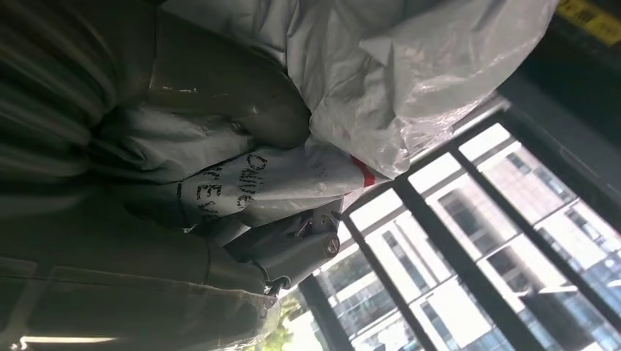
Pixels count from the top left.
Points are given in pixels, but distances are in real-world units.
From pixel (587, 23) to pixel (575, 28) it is 0.008 m.
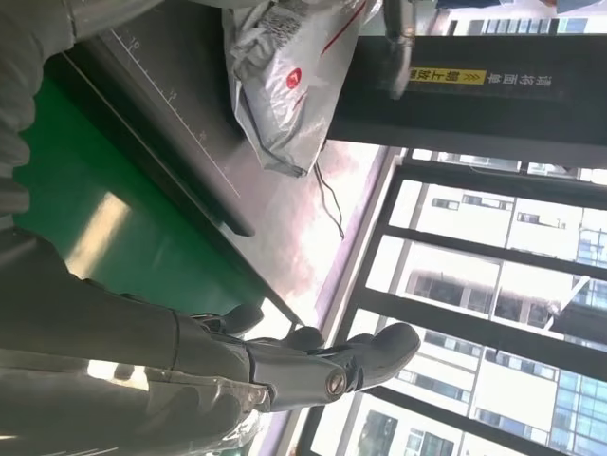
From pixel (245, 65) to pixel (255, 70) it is 0.011 m.
